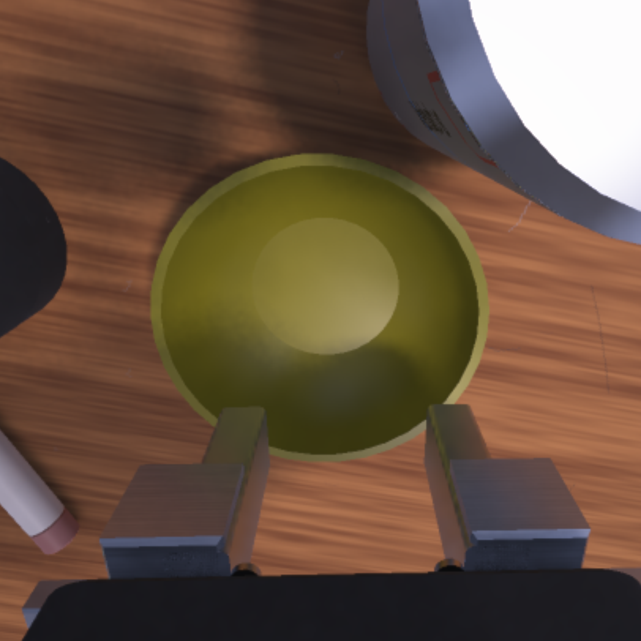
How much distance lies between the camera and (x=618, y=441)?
0.639 feet

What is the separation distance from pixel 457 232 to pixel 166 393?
129 mm

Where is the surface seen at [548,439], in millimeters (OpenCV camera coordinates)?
(94, 48, 196)

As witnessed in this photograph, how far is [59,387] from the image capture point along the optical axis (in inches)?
7.74

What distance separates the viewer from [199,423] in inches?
7.90

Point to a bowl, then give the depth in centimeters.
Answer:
(321,305), 17.2 centimeters

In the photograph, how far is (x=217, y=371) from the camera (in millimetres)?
165

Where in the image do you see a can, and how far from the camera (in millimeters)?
[602, 24], 42 millimeters

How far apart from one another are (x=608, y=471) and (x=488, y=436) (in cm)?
5.6

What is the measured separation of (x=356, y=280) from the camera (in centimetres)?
16.7

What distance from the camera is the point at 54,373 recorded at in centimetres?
19.4

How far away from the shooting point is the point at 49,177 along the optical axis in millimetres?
162

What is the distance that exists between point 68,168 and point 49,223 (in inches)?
0.75

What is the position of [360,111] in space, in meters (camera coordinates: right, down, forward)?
(0.013, -0.067, 0.146)

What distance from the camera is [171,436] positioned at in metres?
0.204

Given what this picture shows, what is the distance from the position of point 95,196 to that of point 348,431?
0.116 metres
